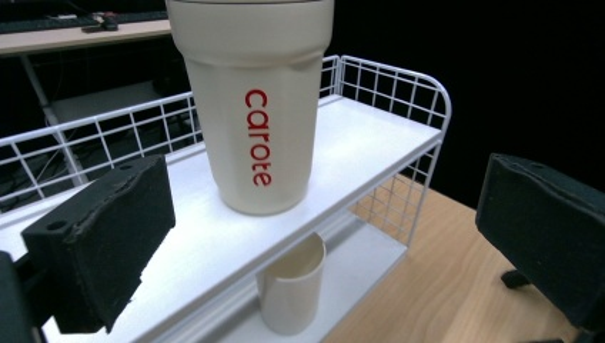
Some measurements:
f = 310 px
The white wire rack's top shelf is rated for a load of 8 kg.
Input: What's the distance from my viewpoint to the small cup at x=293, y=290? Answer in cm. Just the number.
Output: 28.3
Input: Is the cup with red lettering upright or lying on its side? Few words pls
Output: Standing upright
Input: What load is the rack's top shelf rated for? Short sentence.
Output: The top shelf is rated for 8 kg.
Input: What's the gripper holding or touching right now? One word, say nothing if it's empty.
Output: Nothing
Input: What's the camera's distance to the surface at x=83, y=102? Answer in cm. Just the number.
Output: 181.4
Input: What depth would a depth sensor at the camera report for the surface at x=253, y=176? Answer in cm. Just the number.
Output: 19.9
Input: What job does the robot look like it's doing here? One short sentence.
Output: It seems to be picking up or placing a Carote cup on a white rack.
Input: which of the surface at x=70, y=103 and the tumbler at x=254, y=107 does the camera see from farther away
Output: surface at x=70, y=103
